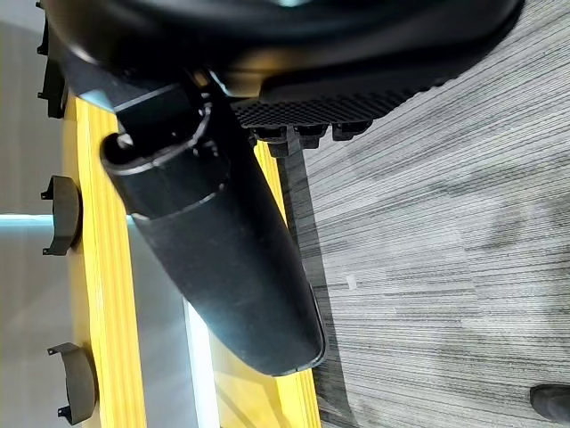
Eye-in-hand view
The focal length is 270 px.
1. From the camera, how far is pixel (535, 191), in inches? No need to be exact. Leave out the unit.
20
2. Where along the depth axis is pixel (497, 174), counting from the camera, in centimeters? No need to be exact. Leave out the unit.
55
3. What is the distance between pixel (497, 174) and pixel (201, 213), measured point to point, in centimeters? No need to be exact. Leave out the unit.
68
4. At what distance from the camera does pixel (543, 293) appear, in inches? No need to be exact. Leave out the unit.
20
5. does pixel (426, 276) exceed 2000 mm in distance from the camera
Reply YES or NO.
NO.
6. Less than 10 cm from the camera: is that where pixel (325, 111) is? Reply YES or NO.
YES.
